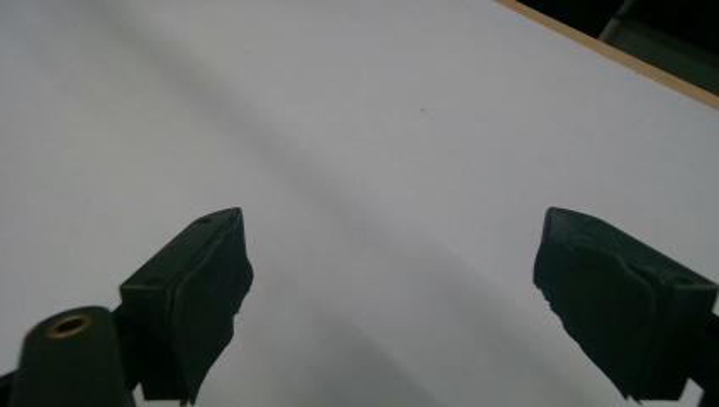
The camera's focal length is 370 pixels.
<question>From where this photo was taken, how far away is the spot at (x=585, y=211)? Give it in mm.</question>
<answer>202 millimetres</answer>
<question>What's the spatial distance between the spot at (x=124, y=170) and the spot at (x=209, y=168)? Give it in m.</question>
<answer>0.036 metres</answer>
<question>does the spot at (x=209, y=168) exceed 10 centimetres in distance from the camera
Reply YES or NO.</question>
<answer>YES</answer>
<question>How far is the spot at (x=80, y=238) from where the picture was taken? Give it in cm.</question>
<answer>14.0 centimetres</answer>
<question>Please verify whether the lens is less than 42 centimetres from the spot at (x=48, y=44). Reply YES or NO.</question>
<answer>YES</answer>
